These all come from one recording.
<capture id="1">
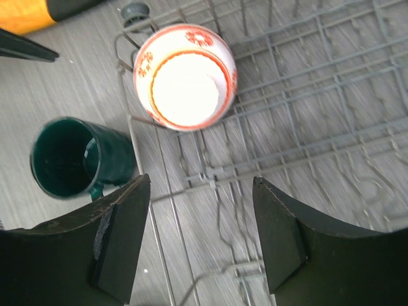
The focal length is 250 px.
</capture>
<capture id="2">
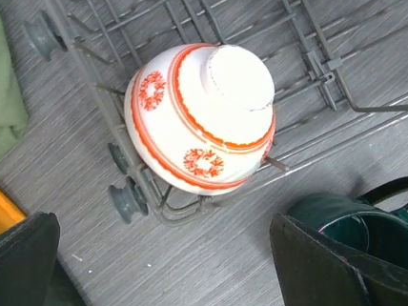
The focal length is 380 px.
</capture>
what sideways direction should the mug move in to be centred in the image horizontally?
left
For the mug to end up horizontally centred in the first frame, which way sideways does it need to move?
right
